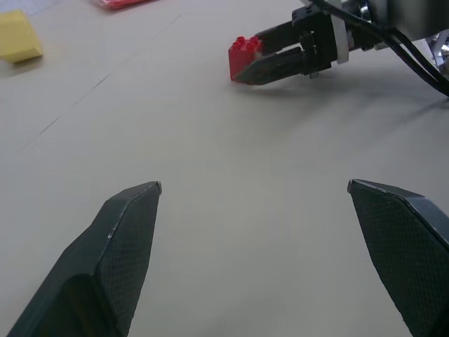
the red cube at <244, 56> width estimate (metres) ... 0.025
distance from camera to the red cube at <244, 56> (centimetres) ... 26.4
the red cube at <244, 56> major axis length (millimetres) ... 38
